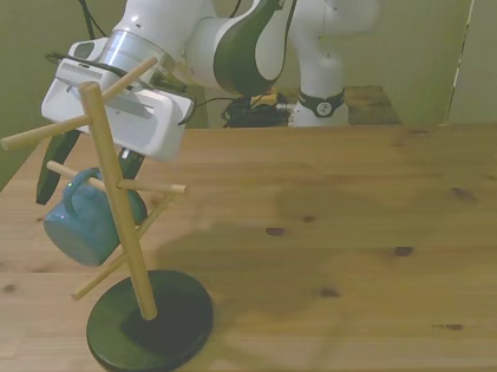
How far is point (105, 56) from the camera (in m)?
0.54
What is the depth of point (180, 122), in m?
0.53
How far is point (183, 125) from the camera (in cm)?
54.1
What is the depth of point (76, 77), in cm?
58.8
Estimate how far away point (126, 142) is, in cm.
52.8
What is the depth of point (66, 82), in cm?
58.8
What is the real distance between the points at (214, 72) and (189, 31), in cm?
6.0
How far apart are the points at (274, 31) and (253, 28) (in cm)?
3.8
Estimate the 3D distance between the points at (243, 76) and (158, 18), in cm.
12.4
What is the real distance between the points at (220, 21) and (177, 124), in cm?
18.2
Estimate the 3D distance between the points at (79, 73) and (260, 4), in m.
0.25
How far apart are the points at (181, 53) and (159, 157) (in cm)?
17.2
